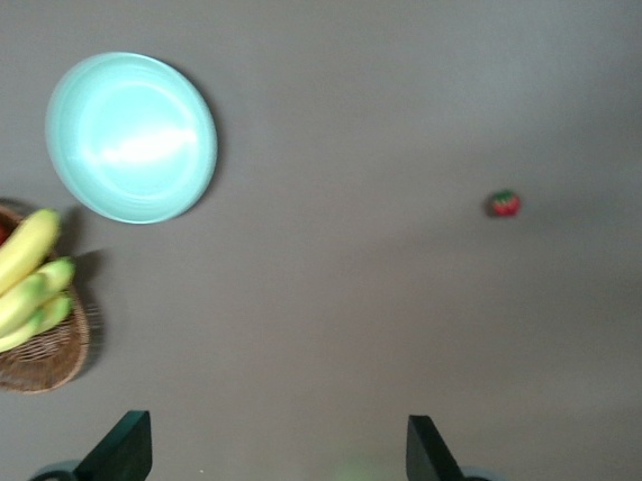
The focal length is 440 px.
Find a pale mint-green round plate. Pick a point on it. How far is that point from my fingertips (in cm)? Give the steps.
Where the fingertips would meet: pixel (279, 439), depth ≈ 16.4 cm
Pale mint-green round plate: pixel (129, 126), depth ≈ 53.8 cm
Ahead = object depth - fingertip depth = 53.8 - 16.4 = 37.4 cm
Right of the fingertips ≈ -21.0 cm
Down from the fingertips ≈ -24.6 cm
Straight-line distance = √(ahead² + right² + down²) = √(37.4² + (-21.0)² + (-24.6)²) = 49.4 cm
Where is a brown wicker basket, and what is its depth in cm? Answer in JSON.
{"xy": [39, 365], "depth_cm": 63.0}
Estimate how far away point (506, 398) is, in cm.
64.3
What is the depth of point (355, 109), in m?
0.53
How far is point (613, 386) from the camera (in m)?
0.64
